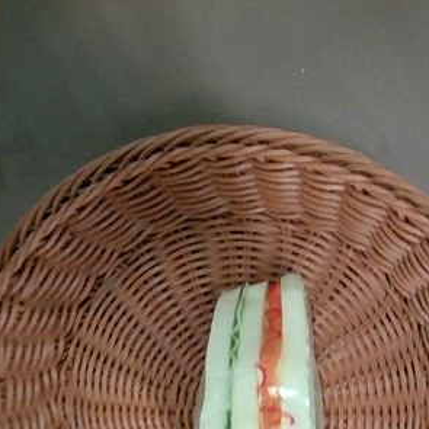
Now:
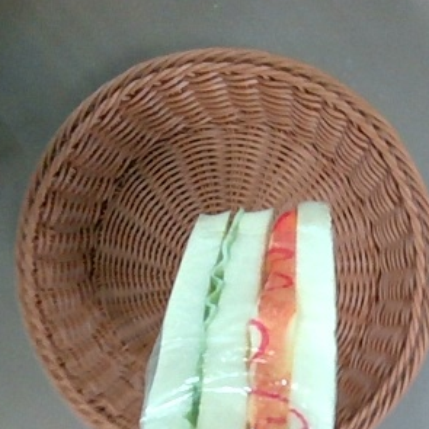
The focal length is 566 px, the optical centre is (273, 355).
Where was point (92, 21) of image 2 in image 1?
[137, 45]
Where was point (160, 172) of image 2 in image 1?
[183, 259]
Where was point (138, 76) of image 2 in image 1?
[189, 142]
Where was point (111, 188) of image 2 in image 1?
[113, 262]
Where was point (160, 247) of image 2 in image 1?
[160, 352]
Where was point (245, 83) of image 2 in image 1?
[325, 186]
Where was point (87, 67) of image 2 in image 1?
[118, 101]
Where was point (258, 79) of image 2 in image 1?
[346, 187]
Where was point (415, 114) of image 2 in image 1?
out of view
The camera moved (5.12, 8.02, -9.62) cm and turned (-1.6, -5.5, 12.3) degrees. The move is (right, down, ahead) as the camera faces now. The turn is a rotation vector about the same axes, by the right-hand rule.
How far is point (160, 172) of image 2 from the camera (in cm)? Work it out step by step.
In image 1: (183, 259)
Lens distortion: small
Corrected for the turn = (183, 259) rotated by (1.6, 5.5, -12.3) degrees = (217, 260)
Shift in y = 260 − 172 = 88 px
Pixels from centre = 260 − 355 = -95 px
Depth = (focal length × move down − pixels from centre × move ahead) ÷ shift = (566 × 8.02 − (-95) × (-9.62)) ÷ 88 = (4539.32 − 913.9) ÷ 88 = 3625.42 ÷ 88 = 41.2 cm
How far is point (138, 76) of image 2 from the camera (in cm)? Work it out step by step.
In image 1: (189, 142)
Lens distortion: small
Corrected for the turn = (189, 142) rotated by (1.6, 5.5, -12.3) degrees = (198, 144)
Shift in y = 144 − 76 = 68 px
Pixels from centre = 144 − 355 = -211 px
Depth = (focal length × move down − pixels from centre × move ahead) ÷ shift = (566 × 8.02 − (-211) × (-9.62)) ÷ 68 = (4539.32 − 2029.82) ÷ 68 = 2509.5 ÷ 68 = 36.9 cm
